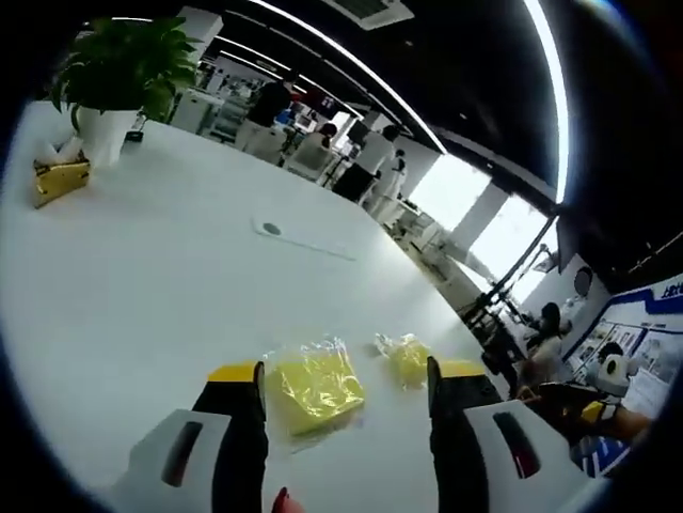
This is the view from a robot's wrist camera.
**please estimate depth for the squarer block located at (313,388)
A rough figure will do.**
About 193 mm.

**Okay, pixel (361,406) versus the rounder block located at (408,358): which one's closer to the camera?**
Pixel (361,406) is in front.

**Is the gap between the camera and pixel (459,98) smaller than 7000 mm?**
Yes

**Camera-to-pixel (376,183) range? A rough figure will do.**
About 3571 mm.

